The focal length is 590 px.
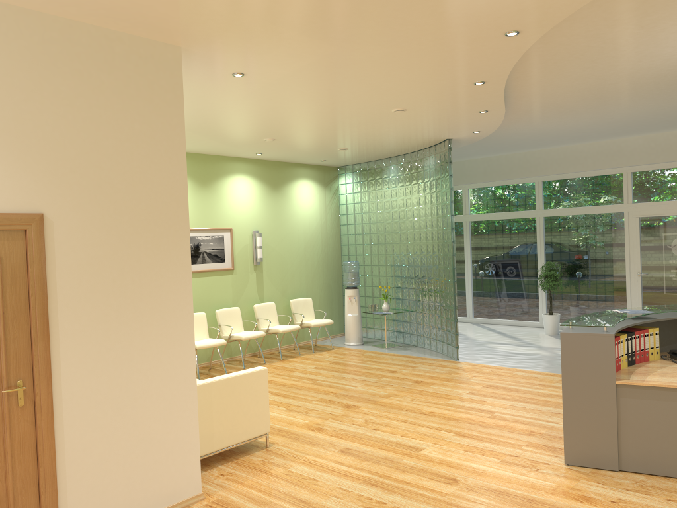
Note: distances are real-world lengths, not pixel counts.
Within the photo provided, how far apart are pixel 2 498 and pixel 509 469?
3562 millimetres

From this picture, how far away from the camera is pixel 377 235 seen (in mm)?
10923

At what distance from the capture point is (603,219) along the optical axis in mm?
10814

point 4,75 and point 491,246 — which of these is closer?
point 4,75

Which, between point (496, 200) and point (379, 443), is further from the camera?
point (496, 200)

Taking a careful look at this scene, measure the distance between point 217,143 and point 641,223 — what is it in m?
7.44

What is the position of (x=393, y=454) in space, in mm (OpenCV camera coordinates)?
(478, 1751, 5134)

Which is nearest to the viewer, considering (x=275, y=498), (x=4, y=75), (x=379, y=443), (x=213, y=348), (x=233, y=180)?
(x=4, y=75)

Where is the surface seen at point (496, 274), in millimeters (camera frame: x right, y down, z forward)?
(3322, 423, 12302)

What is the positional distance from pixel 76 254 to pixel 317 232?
298 inches

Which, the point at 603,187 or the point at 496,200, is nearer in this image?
the point at 603,187

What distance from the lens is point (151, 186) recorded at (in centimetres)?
411

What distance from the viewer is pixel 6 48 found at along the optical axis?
3.43 metres

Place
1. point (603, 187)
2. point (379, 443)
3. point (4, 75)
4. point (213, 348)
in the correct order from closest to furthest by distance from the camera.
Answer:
point (4, 75), point (379, 443), point (213, 348), point (603, 187)

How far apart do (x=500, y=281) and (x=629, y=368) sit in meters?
7.37

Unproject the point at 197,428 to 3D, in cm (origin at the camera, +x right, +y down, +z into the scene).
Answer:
(-105, 129, 435)

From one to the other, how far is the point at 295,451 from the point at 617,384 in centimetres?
277

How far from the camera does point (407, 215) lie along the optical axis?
1024 cm

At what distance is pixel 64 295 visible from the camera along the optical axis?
3655 mm

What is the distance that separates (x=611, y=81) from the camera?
640 centimetres

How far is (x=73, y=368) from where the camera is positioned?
369 cm

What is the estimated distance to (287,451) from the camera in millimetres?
5302

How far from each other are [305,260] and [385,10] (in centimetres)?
740
